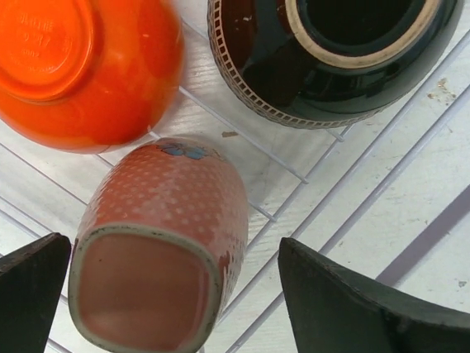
Across the image, toward the mug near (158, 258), which way does the orange bowl near (75, 61) need to go? Left or right?
=> Right
with the orange bowl near (75, 61) as reference, is the mug up or down in the image
=> Down
